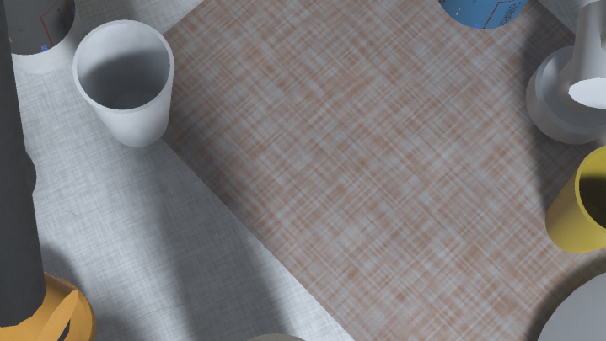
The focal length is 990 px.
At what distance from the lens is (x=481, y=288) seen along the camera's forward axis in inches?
31.24

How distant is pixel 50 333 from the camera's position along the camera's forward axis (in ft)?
2.080

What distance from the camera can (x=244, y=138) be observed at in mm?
815

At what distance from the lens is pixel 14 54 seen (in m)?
0.781

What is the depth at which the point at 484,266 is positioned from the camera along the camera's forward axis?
2.620ft

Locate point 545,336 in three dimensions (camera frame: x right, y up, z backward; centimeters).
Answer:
(18.8, -12.8, -77.1)

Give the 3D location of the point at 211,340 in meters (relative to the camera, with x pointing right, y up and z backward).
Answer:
(-0.071, -0.132, -0.768)

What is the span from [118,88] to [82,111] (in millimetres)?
39

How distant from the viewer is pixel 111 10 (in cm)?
84.0

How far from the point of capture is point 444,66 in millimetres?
845

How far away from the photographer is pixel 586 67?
72.5 cm

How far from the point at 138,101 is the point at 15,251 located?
31.2cm
